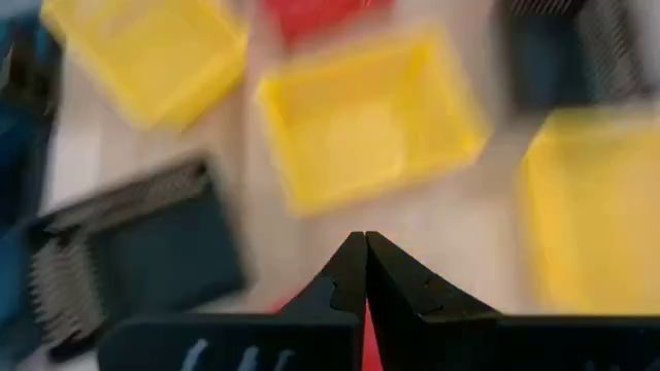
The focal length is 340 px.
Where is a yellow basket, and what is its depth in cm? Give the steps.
Position in the image: (376, 127)
Edges: (353, 54), (394, 187)
Apparent size = √((394 - 353)² + (187 - 54)²) = 139 px
Real size ≈ 11.7 cm
Depth = focal length · real size / apparent size = 340 · 11.7 / 139 = 28.6 cm
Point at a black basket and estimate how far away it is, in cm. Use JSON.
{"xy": [575, 67], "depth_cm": 30.8}
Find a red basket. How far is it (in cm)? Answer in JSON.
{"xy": [303, 15], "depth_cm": 30.1}
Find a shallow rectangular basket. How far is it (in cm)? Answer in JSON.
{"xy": [592, 159], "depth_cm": 28.8}
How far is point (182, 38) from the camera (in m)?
0.331
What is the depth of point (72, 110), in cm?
32.1
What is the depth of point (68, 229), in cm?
26.4
